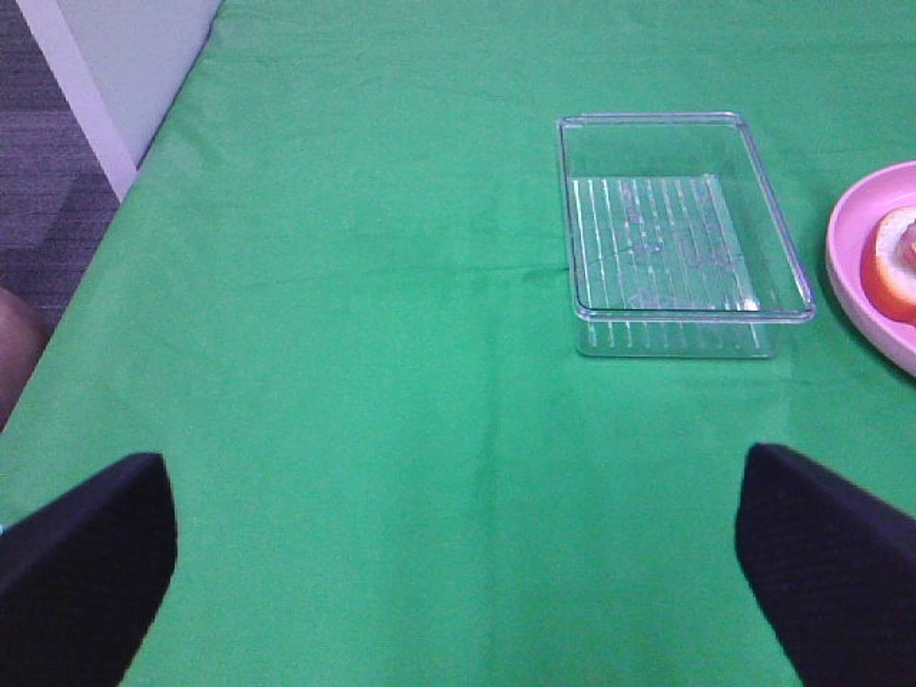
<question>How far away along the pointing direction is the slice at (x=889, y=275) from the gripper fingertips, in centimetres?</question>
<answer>32.0</answer>
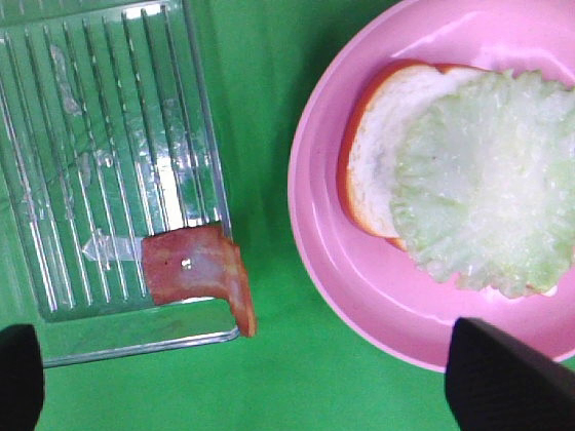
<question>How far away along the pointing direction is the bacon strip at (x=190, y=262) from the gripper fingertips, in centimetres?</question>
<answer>16.9</answer>
